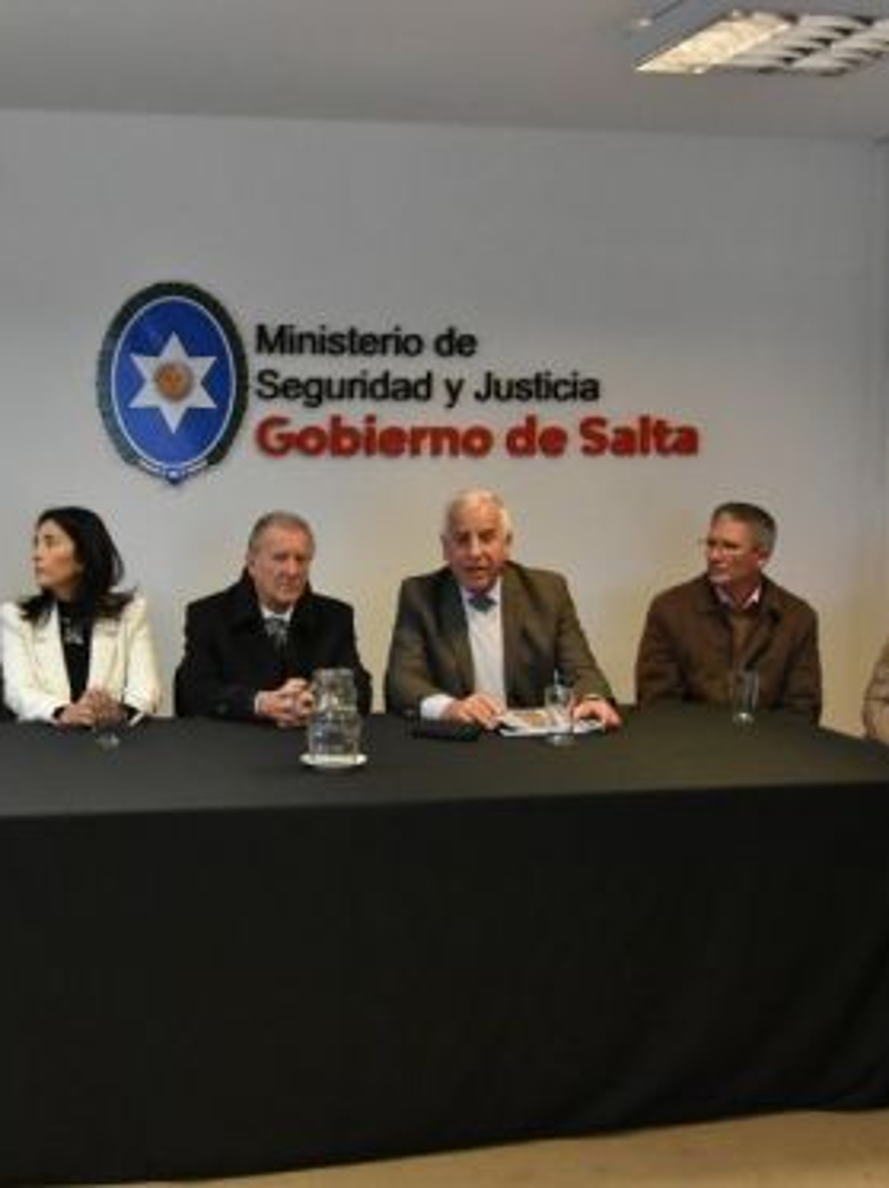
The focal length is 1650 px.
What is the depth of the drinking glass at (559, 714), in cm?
384.8
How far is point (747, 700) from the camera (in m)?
4.11
